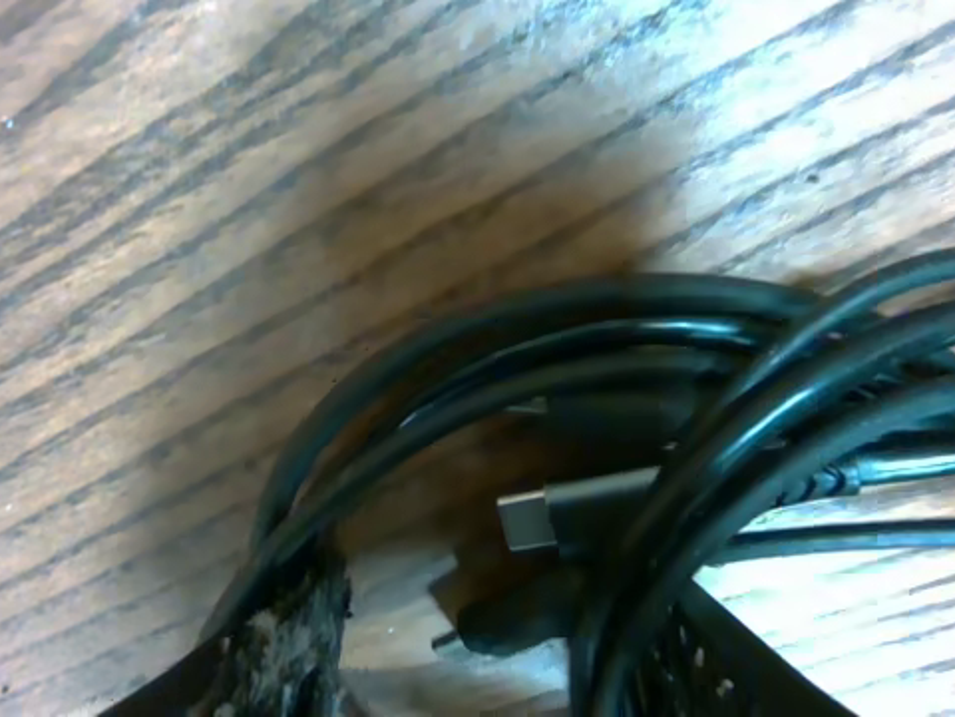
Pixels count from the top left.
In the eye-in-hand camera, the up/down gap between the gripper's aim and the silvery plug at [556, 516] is 1.6 cm up.
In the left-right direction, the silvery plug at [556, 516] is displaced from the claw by 0.9 cm right.
